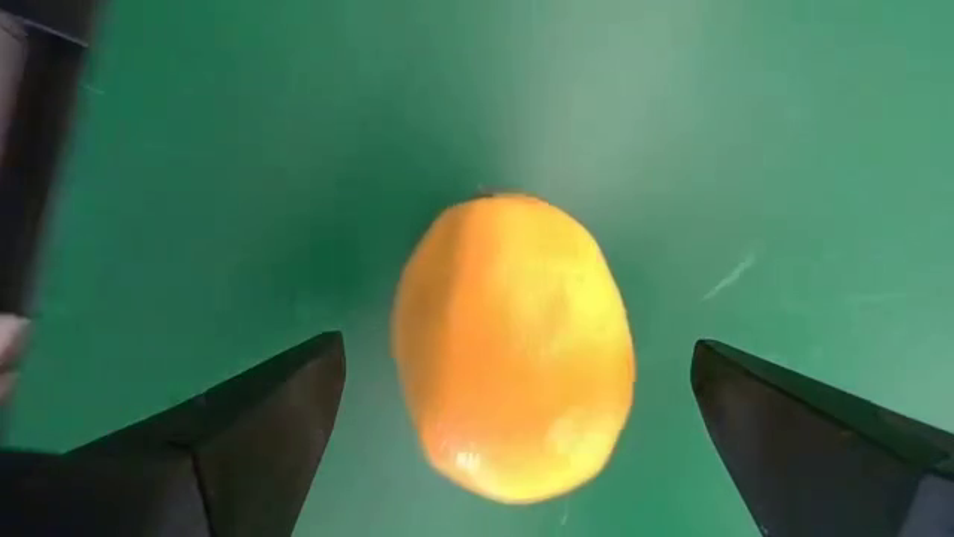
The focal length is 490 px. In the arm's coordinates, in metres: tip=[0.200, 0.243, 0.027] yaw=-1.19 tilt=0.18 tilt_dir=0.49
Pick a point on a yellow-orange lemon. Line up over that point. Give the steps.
Yellow-orange lemon: at (513, 351)
Where the gripper would land: (526, 353)
Gap right in the picture ≈ -0.004 m
Gap up in the picture ≈ 0.007 m
Picture right, in the arm's axes = (cos(yaw), sin(yaw)) = (cos(-1.19), sin(-1.19)) = (0.372, -0.928)
Picture up, in the arm's axes = (-sin(yaw), cos(yaw)) = (0.928, 0.372)
Move = gap right · picture right + gap up · picture up = -0.004 · (0.372, -0.928) + 0.007 · (0.928, 0.372) = (0.005, 0.006) m
Target = tip + move = (0.200, 0.243) + (0.005, 0.006) = (0.205, 0.249) m
Distance to move = √(0.005² + 0.006²) = 0.008 m
Lined up to begin with (within 0.02 m)? 0.008 < 0.02, so yes
